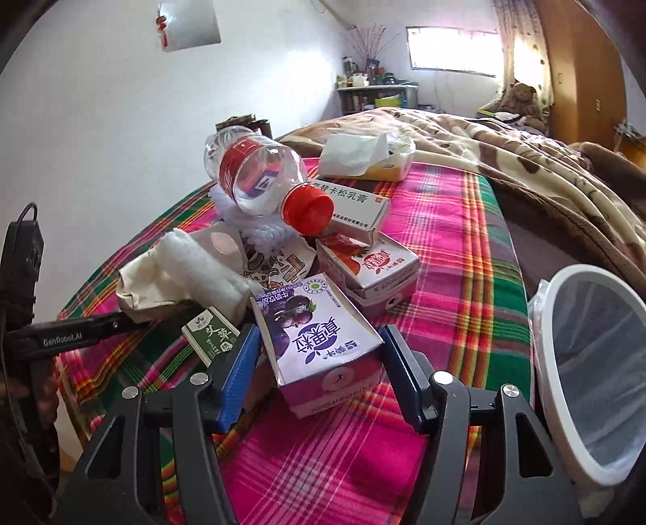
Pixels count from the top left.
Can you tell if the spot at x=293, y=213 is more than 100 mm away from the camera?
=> Yes
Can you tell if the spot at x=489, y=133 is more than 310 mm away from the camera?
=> Yes
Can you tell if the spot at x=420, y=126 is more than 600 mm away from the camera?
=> Yes
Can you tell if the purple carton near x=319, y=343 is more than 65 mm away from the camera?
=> Yes
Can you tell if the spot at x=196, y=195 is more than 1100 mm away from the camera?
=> No
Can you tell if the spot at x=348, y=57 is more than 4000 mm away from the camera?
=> No
